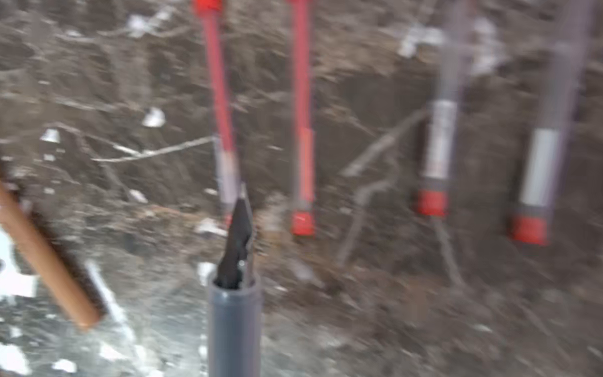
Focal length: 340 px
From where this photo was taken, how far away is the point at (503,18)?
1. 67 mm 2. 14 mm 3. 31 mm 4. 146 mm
4
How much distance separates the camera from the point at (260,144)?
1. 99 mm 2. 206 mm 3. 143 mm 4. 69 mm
3
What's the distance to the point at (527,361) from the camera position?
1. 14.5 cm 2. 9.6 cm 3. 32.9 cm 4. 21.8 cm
1
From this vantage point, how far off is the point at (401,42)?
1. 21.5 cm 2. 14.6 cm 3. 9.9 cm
2
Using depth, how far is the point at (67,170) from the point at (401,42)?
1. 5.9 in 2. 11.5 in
1
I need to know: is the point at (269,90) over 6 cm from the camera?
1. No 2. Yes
2
